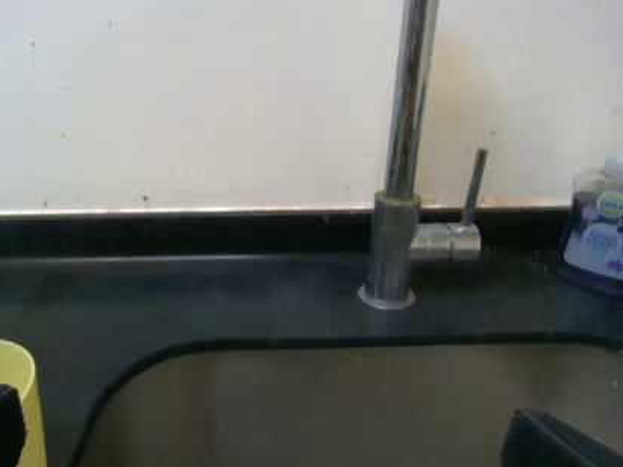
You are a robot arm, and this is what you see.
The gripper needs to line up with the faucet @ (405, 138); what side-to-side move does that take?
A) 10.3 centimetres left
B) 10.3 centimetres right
B) 10.3 centimetres right
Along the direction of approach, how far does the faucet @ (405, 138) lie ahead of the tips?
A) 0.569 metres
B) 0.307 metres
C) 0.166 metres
B) 0.307 metres
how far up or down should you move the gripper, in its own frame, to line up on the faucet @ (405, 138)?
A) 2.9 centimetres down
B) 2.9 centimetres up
A) 2.9 centimetres down
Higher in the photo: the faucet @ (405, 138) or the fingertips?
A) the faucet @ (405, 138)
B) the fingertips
A) the faucet @ (405, 138)
